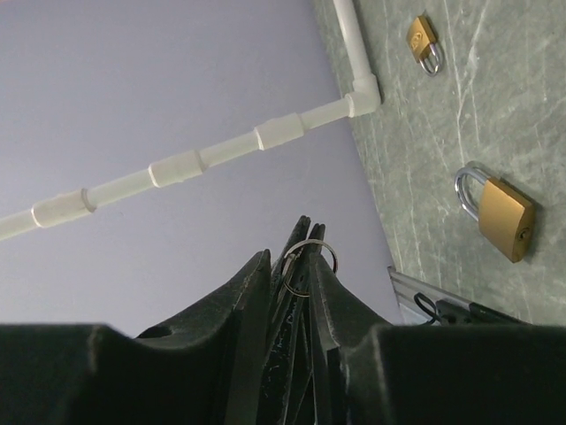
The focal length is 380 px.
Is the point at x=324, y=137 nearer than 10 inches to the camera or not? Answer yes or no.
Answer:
no
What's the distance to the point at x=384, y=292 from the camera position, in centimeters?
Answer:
I'd estimate 75.7 centimeters.
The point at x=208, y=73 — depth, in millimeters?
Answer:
Around 711 millimeters.
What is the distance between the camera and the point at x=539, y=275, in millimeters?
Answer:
It's roughly 333 millimeters from the lens.
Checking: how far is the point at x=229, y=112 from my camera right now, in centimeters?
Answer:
Close to 71.7 centimeters.
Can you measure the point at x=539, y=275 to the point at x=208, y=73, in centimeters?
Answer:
Just about 61.4 centimeters.
